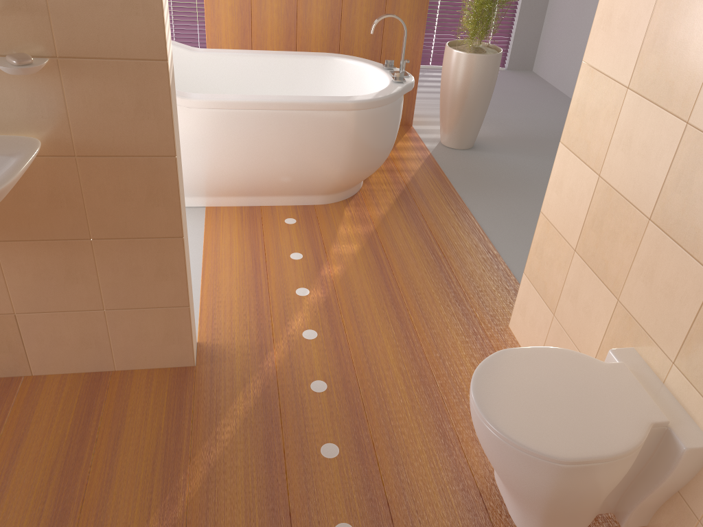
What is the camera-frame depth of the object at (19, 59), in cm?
147.8
